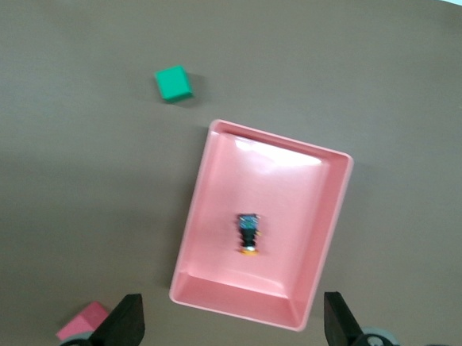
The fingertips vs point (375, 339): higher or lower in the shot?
In the shot, the fingertips appear higher than point (375, 339).
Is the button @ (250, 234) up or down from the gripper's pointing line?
The gripper should go down.
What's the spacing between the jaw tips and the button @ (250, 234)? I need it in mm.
The button @ (250, 234) is 423 mm away.
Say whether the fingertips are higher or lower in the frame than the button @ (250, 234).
The fingertips are lower in the frame.
